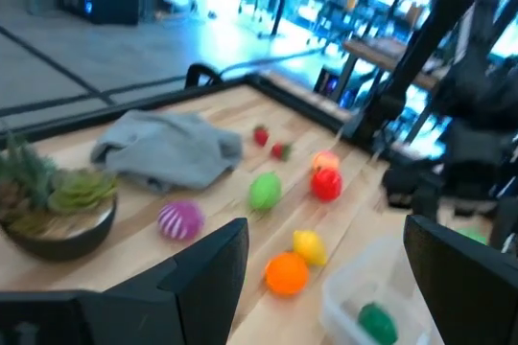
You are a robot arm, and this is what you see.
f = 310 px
(1) From the camera's view, the purple striped toy near x=181, y=217 is not on which side of the orange toy near x=286, y=268: left or right?
Solution: Right
(2) In the camera image, which way should you not move to go from the purple striped toy near x=181, y=217 toward the orange toy near x=286, y=268, right or left?
Solution: Left
(3) A stop to keep the green lime-like fruit near x=265, y=192 from being dragged toward the gripper should go on which side of the green lime-like fruit near x=265, y=192, right or left, in the camera's view?
Solution: Right
